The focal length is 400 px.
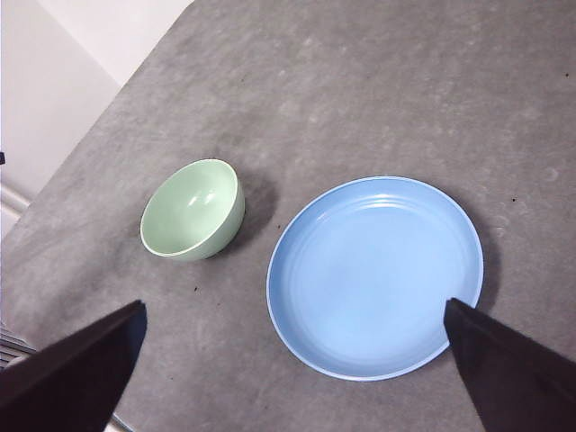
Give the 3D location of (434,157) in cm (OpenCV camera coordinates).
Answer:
(14.7, -6.1, 43.1)

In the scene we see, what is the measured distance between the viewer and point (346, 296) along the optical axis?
0.382 m

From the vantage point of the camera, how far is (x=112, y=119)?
2.627ft

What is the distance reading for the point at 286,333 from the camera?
37.0 centimetres

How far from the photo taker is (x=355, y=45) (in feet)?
1.944

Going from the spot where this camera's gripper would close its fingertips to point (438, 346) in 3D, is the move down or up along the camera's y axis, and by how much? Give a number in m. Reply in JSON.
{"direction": "down", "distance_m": 0.071}

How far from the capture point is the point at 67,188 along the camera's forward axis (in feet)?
2.394

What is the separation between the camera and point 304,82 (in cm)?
60.0

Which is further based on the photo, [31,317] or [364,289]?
[31,317]

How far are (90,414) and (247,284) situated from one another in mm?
351

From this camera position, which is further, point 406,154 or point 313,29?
point 313,29

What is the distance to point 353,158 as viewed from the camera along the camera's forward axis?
47.8cm

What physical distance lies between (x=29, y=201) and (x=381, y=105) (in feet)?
4.277

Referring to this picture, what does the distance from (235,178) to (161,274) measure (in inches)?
6.25

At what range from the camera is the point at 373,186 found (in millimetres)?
416

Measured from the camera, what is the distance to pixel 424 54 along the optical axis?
20.50 inches

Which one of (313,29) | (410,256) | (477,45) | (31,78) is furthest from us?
(31,78)

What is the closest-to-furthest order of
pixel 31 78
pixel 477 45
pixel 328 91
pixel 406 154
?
pixel 406 154
pixel 477 45
pixel 328 91
pixel 31 78

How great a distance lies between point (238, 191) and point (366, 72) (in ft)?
0.817

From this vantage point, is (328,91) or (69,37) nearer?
(328,91)

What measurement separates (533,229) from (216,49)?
0.644 metres

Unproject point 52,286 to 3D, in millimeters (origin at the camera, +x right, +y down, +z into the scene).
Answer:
(-353, 105, 593)

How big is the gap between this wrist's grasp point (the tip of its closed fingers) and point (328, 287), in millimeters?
276

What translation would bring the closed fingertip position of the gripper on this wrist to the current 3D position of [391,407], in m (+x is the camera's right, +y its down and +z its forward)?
(0.075, 0.123, 0.200)

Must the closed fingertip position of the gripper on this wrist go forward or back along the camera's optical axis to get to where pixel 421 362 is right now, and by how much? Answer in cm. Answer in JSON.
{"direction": "forward", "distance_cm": 18.4}

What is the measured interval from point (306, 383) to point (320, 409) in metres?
0.026

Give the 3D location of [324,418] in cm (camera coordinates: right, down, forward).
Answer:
(2.4, 17.0, 34.0)
